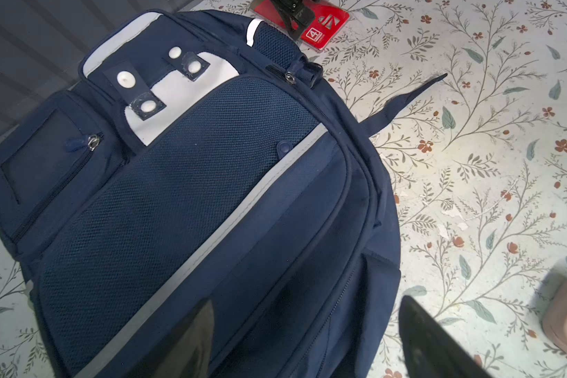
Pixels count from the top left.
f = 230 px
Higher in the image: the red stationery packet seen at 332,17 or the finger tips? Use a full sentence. The red stationery packet seen at 332,17 is higher in the image.
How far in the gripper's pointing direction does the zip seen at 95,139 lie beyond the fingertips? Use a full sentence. Looking down the gripper's axis, the fingertips are behind the zip seen at 95,139 by 15 cm.
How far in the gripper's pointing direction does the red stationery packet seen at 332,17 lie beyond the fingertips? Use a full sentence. Looking down the gripper's axis, the fingertips are behind the red stationery packet seen at 332,17 by 39 cm.
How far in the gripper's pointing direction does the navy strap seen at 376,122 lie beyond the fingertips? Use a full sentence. Looking down the gripper's axis, the fingertips are behind the navy strap seen at 376,122 by 26 cm.
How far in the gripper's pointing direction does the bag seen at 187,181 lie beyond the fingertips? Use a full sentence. Looking down the gripper's axis, the fingertips are behind the bag seen at 187,181 by 11 cm.
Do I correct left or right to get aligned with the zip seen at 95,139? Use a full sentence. Relative to the end effector, the zip seen at 95,139 falls on the left.
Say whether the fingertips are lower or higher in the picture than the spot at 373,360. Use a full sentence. The fingertips are higher in the picture.
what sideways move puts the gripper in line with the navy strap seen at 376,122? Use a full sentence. The off-center distance of the navy strap seen at 376,122 from the gripper centerline is 10 cm right.
